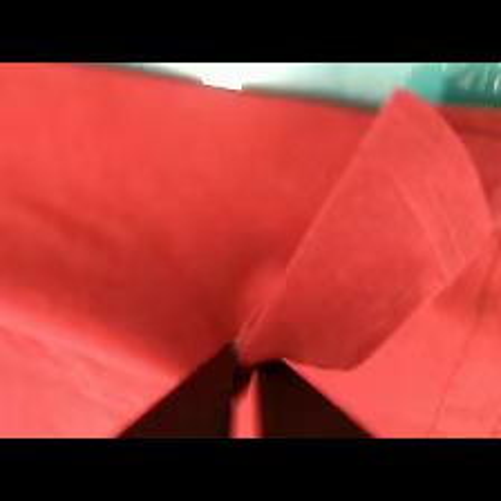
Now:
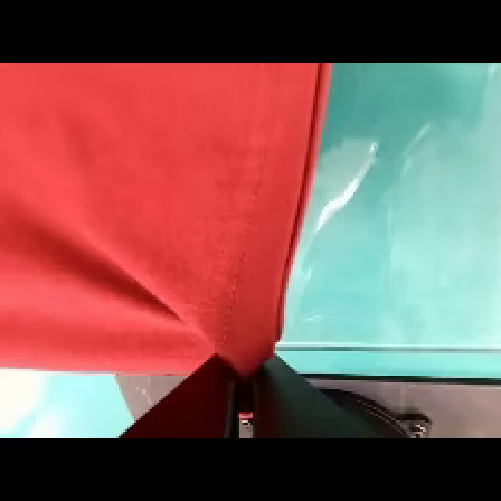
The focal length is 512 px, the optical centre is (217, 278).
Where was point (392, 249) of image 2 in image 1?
out of view
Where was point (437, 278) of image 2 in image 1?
out of view
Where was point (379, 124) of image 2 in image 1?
out of view
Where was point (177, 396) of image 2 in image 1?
on the gripper
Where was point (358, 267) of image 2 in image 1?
out of view
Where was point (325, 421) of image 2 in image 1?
on the gripper
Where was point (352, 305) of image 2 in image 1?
out of view
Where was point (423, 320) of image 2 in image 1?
out of view
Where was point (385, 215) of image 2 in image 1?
out of view
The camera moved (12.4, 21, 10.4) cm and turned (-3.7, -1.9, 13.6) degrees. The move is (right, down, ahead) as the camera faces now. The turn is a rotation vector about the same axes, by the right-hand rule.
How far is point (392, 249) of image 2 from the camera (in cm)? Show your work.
In image 1: out of view, so can't triangulate
Depth by eye ≈ 25.8 cm
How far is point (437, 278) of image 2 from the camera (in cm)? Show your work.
In image 1: out of view, so can't triangulate
Depth by eye ≈ 26.2 cm
